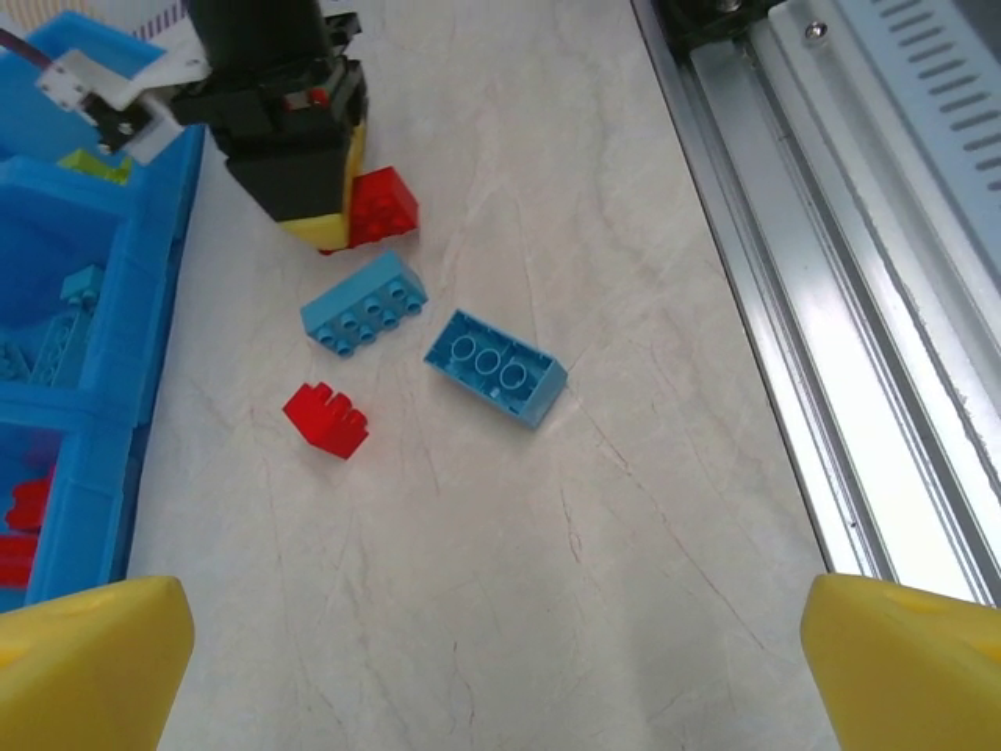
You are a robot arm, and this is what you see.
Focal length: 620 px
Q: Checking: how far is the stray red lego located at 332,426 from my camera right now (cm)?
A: Roughly 30.8 cm from the viewpoint.
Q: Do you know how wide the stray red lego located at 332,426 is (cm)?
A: Something like 2.9 cm.
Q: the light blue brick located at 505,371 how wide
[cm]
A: About 3.1 cm.
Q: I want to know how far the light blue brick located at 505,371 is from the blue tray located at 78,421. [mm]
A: Roughly 252 mm.
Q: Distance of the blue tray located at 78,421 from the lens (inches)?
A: The camera is 13.7 in from the blue tray located at 78,421.
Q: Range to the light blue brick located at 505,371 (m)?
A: The light blue brick located at 505,371 sits about 0.286 m away.
